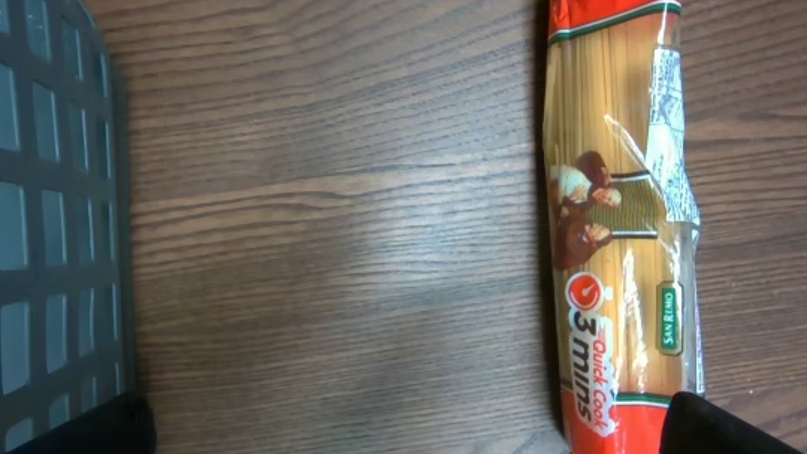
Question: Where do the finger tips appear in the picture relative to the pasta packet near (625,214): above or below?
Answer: below

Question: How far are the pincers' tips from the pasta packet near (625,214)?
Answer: 173 mm

